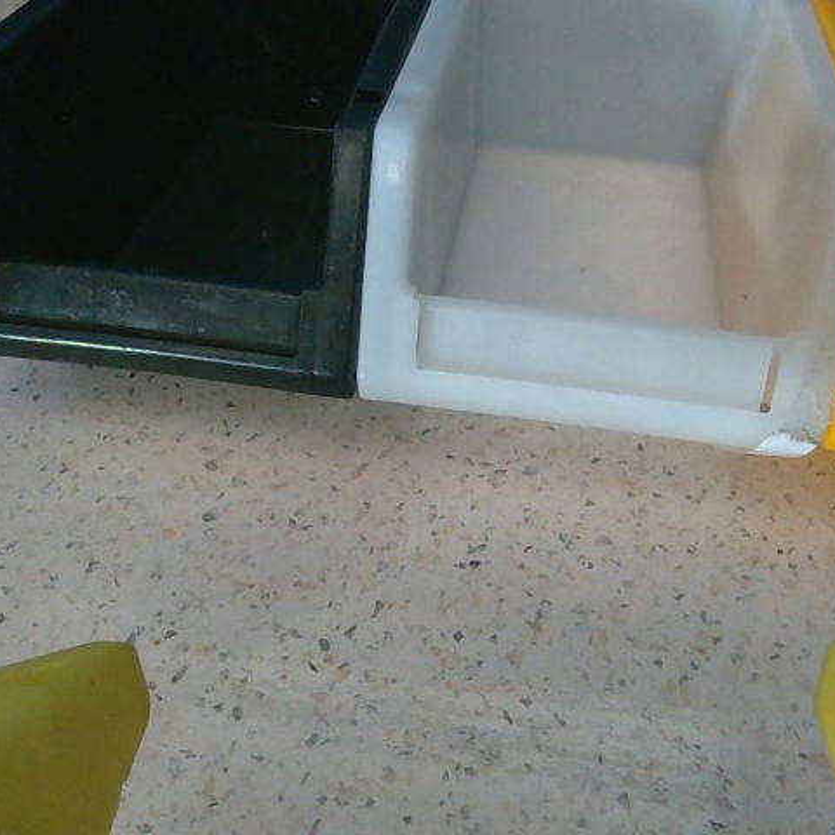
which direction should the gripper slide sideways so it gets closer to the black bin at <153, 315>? Left
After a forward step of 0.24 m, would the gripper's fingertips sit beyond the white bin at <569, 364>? Yep
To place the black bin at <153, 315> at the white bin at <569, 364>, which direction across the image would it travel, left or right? Right
